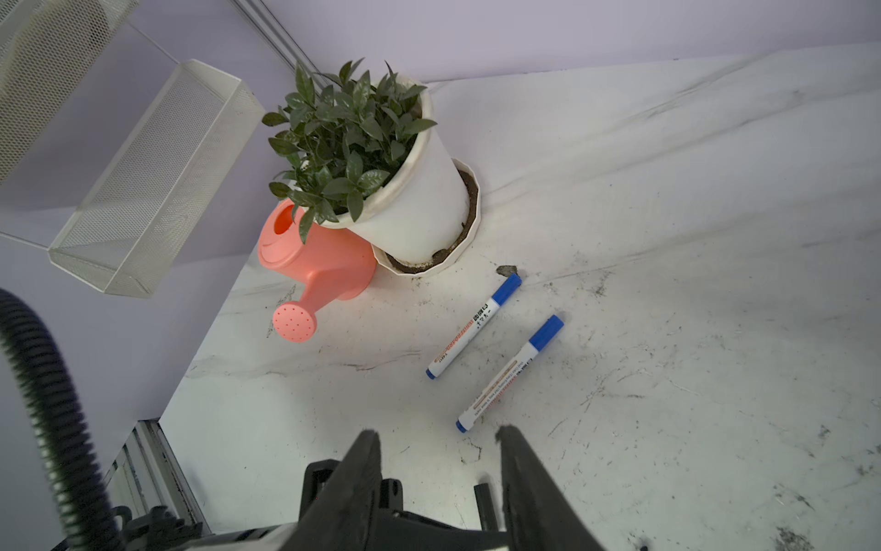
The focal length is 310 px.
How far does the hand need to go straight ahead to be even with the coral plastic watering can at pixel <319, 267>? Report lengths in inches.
~10.4 in.
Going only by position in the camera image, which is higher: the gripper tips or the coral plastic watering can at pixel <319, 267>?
The coral plastic watering can at pixel <319, 267>.
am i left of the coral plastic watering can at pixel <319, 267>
No.
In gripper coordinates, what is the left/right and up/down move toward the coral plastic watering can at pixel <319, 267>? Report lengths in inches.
5.5 in left, 2.9 in down.
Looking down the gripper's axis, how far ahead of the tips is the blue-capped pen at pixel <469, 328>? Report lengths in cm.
~20.1 cm.
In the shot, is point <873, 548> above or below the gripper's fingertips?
Below.
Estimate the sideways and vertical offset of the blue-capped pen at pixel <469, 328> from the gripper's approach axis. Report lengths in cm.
3.4 cm right, 10.8 cm down.
